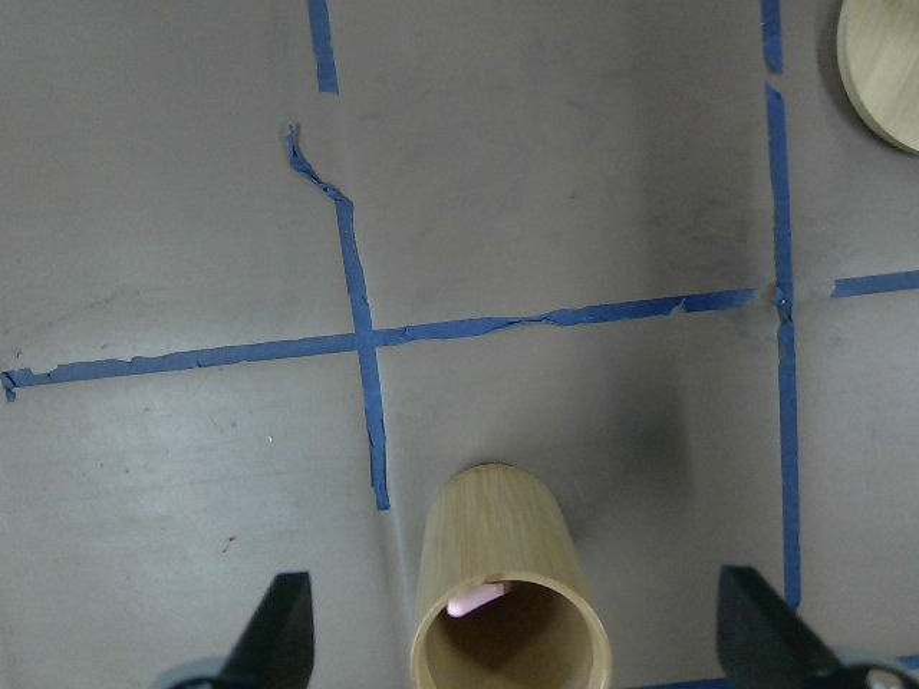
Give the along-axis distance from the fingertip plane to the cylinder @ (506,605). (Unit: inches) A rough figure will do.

approximately 8 inches

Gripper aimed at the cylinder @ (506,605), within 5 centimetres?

no

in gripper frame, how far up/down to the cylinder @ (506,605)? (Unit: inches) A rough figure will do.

4 inches down

